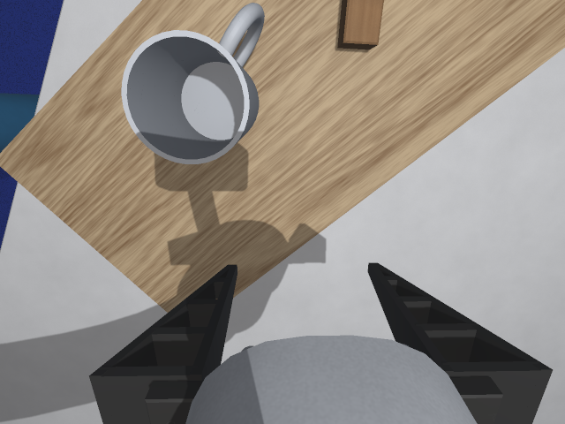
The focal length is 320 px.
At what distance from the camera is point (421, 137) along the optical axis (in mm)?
303

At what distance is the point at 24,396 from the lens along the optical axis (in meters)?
0.398

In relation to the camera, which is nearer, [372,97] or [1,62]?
[372,97]

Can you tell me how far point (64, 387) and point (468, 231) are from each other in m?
0.513

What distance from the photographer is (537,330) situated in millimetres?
383

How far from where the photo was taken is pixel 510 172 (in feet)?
1.045

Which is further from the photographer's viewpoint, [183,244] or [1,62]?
[1,62]

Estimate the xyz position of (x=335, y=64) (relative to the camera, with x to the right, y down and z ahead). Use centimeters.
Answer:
(4.7, -13.1, 28.1)

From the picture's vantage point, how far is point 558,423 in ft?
1.424

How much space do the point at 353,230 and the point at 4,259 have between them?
372 millimetres

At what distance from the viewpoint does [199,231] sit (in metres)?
0.330

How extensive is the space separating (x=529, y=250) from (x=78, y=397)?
1.854ft

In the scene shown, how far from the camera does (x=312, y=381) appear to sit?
57 millimetres

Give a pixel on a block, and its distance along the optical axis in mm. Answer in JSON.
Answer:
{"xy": [360, 24], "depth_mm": 247}

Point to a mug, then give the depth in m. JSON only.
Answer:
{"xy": [193, 90], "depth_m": 0.282}

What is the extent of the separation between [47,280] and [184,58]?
11.33 inches

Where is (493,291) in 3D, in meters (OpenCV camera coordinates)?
(0.243, 0.092, 0.364)

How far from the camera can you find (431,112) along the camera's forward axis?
0.296 meters

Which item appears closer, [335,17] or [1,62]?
[335,17]
